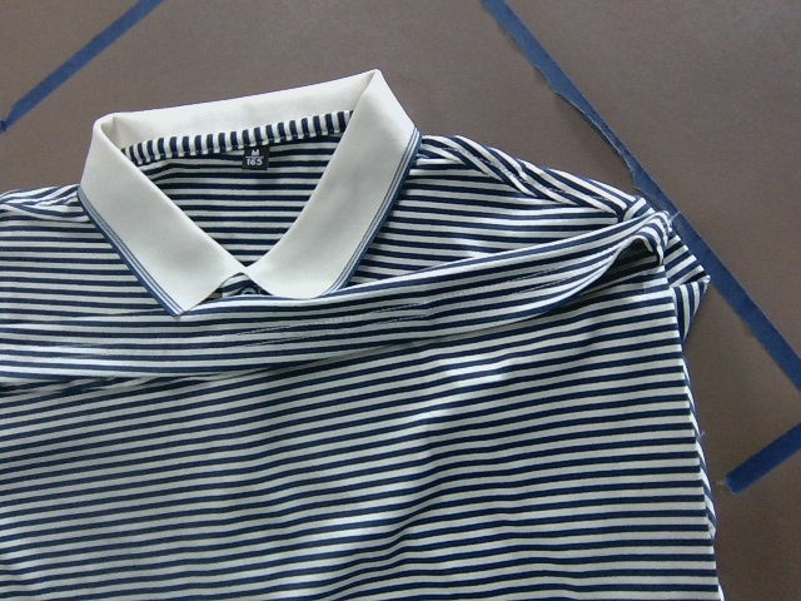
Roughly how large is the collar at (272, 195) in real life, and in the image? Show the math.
True size ≈ 16.7 cm
Opposite edges: (97, 225), (404, 174)
Apparent size = √((404 - 97)² + (225 - 174)²) = 311 px
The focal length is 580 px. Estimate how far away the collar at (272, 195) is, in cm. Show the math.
Depth = focal length · true size / apparent size = 580 · 16.7 / 311 = 31.1 cm
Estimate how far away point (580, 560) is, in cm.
26.9
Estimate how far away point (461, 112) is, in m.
0.311
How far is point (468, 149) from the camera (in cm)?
29.3
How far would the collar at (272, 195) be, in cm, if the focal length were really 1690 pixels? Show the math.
Depth = focal length · true size / apparent size = 1690 · 16.7 / 311 = 90.7 cm
